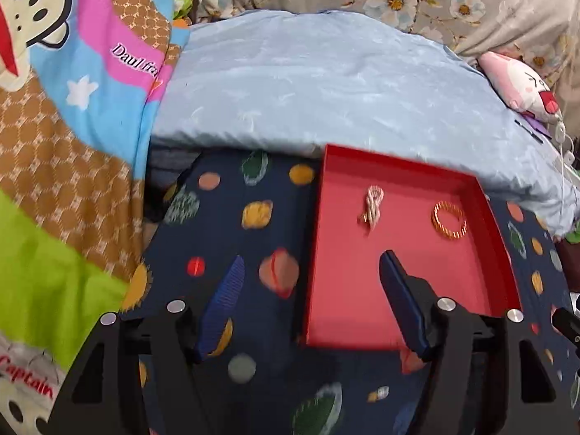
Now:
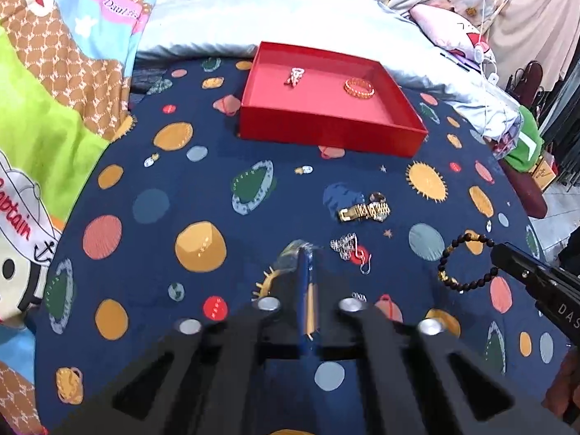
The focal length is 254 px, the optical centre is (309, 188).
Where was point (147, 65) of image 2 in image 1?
[168, 148]
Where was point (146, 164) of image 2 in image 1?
hidden
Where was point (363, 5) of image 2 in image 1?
[431, 55]
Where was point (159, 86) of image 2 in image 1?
[180, 208]
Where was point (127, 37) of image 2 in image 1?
[139, 111]
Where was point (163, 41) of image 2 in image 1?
[186, 125]
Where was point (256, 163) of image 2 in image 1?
[321, 388]
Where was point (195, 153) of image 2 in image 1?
[240, 367]
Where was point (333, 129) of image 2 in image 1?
hidden
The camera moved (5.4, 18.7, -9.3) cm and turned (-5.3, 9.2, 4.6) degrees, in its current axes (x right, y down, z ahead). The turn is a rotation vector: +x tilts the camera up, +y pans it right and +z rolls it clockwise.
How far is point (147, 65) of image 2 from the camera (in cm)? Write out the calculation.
Match in image 1: (168, 148)
Lens distortion: too large to triangulate
Estimated depth ≈ 40.6 cm
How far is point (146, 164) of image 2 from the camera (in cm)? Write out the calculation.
Match in image 1: hidden, so can't triangulate
Estimated depth ≈ 24.3 cm
